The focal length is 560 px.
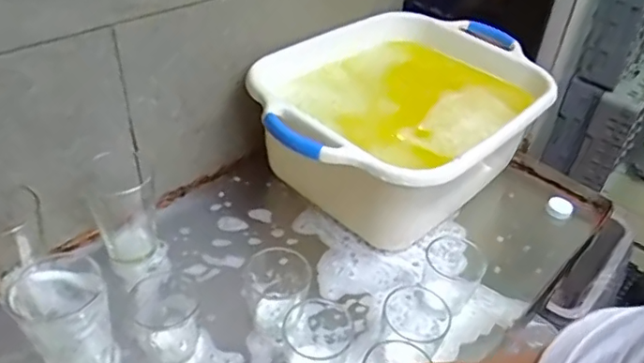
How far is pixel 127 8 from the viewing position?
69.0 centimetres

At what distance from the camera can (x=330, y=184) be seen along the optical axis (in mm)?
840

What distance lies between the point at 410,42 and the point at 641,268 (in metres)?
1.46

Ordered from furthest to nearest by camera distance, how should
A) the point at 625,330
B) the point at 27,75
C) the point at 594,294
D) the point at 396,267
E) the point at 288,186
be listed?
the point at 594,294 → the point at 288,186 → the point at 396,267 → the point at 27,75 → the point at 625,330

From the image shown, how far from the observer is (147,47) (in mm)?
736

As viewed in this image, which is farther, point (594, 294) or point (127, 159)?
point (594, 294)

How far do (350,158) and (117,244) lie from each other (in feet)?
1.10

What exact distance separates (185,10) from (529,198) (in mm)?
619

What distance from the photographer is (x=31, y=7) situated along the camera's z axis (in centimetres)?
61.5

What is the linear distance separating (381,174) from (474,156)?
12.8 cm

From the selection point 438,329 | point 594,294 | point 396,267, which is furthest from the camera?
point 594,294

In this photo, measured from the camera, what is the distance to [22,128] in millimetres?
677

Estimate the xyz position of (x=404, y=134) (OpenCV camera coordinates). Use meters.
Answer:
(0.119, -0.068, 0.807)

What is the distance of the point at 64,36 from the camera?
653 mm

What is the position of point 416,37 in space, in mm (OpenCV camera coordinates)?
(179, -270, 1053)

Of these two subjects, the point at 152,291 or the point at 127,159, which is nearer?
the point at 152,291

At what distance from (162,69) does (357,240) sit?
35.9 centimetres

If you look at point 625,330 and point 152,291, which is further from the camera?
point 152,291

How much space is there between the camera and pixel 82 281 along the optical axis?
0.62 metres

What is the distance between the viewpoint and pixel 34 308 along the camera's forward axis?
1.997ft

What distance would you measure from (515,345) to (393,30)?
61.7 centimetres

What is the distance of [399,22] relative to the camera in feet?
3.46

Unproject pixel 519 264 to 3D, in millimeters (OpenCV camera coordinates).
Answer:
(307, 129, 856)
